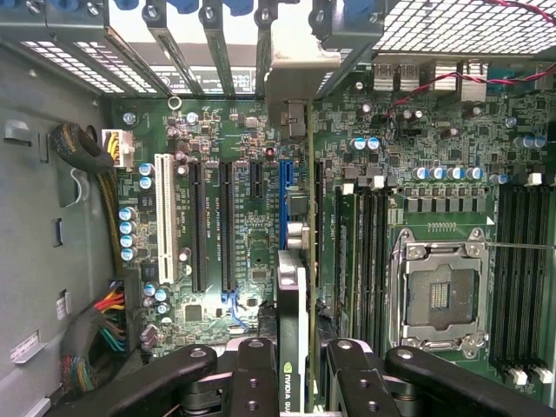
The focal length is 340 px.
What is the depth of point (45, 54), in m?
0.145
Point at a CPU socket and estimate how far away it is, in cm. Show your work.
Pixel: (439, 282)
Opposite edges: (438, 350), (439, 241)
Size in pixels = sqrt((439 - 438)**2 + (350 - 241)**2) = 109 px
True size ~ 8.3 cm
Depth = focal length * true size / size in pixels = 340 * 8.3 / 109 = 25.9 cm
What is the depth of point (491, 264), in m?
0.257
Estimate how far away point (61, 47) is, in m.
0.138
